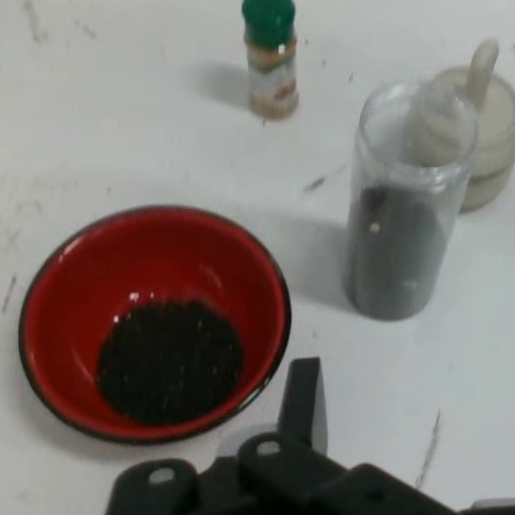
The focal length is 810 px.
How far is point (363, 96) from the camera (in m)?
0.649
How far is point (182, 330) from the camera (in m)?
0.531
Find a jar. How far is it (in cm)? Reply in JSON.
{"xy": [406, 198], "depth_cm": 42.3}
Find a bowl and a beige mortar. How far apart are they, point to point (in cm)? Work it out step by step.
Bowl: pixel (155, 321), depth ≈ 53.4 cm
Beige mortar: pixel (491, 139), depth ≈ 53.7 cm
Difference in the image plane ≈ 25.0 cm
Depth difference = 53.7 - 53.4 = 0.3 cm
Distance = √(difference in the image plane² + depth difference²) = √(25.0² + 0.3²) = 25.0 cm
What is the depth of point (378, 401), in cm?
53.0
